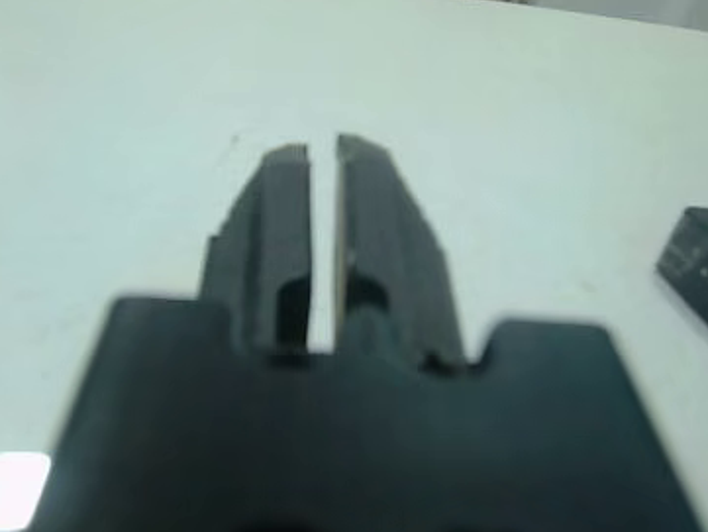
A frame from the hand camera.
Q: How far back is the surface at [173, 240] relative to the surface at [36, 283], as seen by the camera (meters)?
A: 0.026 meters
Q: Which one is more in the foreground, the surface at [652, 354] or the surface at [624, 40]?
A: the surface at [652, 354]
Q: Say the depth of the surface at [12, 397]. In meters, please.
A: 0.138 meters
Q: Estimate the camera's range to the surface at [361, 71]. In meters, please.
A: 0.364 meters
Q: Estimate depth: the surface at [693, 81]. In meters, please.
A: 0.458 meters
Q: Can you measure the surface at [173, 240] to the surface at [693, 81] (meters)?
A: 0.445 meters
